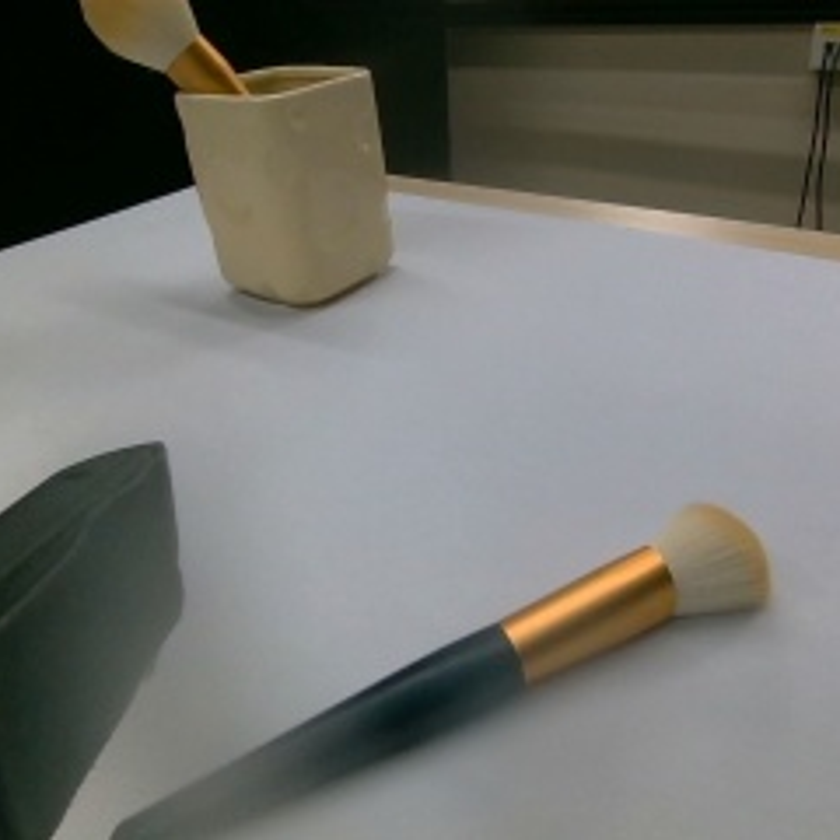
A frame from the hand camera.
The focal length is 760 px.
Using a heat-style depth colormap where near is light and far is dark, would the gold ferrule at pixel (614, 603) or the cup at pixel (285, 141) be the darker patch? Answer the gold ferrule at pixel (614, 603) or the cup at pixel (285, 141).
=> the cup
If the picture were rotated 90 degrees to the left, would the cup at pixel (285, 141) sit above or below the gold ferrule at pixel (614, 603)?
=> below
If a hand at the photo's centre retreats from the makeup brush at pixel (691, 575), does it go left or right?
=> left
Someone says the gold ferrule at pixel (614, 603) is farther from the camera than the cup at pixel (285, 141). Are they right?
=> no
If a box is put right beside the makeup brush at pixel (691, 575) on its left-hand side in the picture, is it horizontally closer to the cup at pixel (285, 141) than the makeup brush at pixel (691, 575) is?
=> yes
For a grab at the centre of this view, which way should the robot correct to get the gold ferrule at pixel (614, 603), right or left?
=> right
